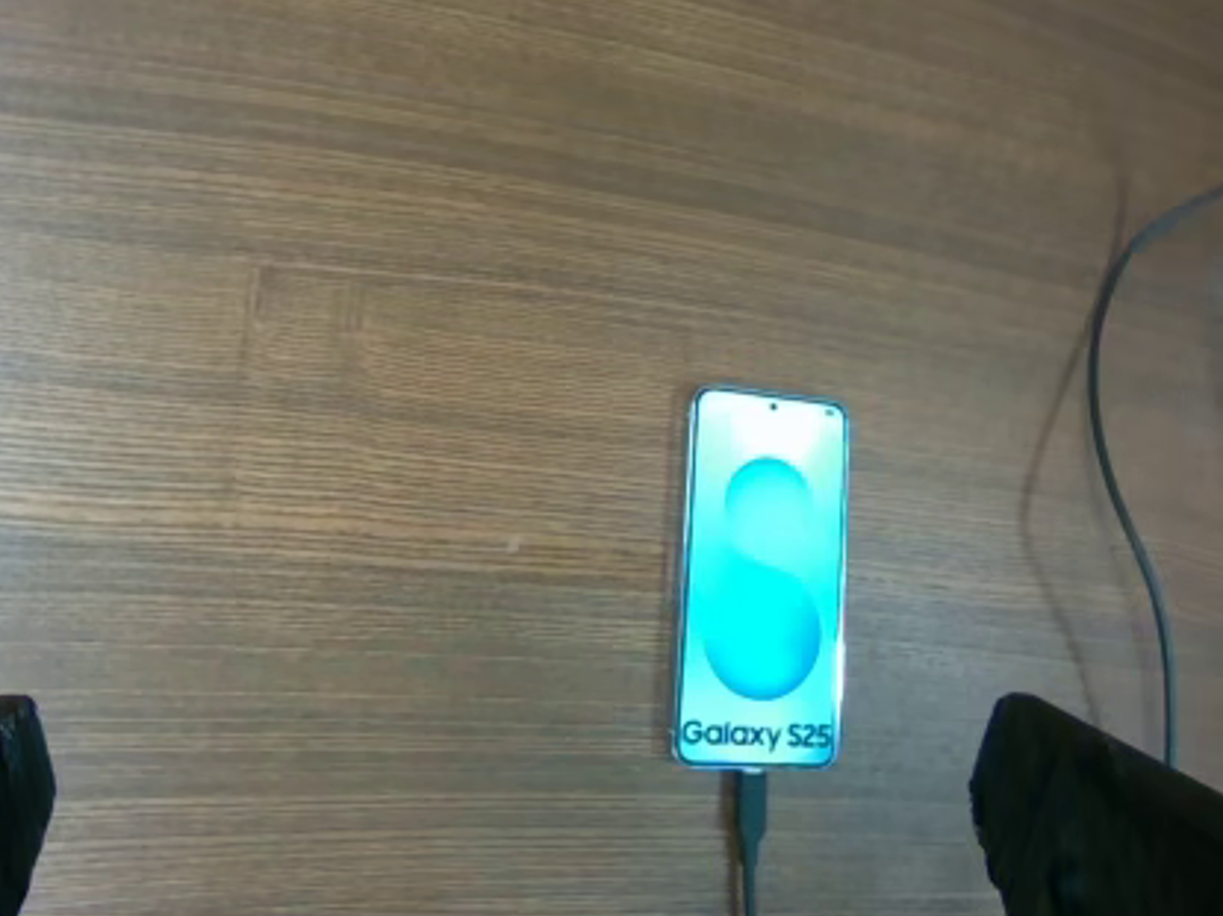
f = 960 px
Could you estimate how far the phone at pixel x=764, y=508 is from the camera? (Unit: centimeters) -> 38.0 cm
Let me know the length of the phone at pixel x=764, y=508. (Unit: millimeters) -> 145 mm
